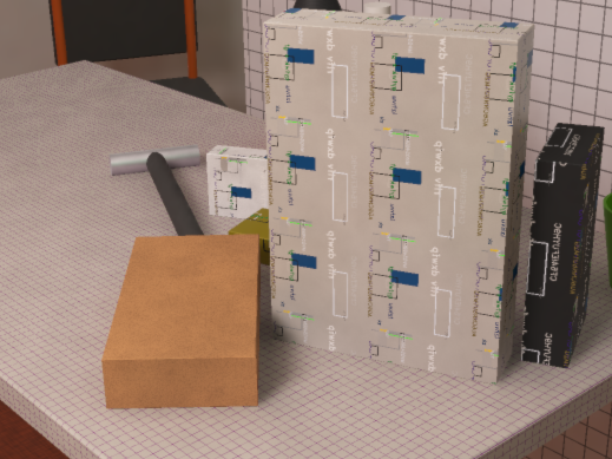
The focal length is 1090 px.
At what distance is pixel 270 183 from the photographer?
898mm

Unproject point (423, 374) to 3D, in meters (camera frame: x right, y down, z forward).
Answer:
(0.096, 0.119, 0.903)

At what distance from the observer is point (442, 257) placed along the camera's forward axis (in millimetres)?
862

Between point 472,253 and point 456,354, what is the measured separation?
0.09 m

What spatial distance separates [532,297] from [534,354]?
0.170 feet

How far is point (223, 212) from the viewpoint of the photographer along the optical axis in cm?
121.0

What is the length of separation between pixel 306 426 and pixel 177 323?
0.458ft

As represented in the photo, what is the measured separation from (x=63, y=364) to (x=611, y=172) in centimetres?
92.3

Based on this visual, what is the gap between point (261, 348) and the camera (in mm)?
944

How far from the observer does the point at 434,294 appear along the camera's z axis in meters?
0.88

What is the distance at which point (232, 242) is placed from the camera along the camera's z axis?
103.8 centimetres

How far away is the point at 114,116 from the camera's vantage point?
155.8cm

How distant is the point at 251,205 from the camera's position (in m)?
1.20

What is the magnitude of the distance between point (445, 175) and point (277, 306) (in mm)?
200

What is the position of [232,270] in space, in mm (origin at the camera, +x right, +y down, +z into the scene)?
(-66, 37, 981)

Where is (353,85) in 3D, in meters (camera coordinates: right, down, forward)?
(0.036, -0.110, 0.836)

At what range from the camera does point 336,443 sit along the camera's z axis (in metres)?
0.81

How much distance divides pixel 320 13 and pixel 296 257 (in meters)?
0.20
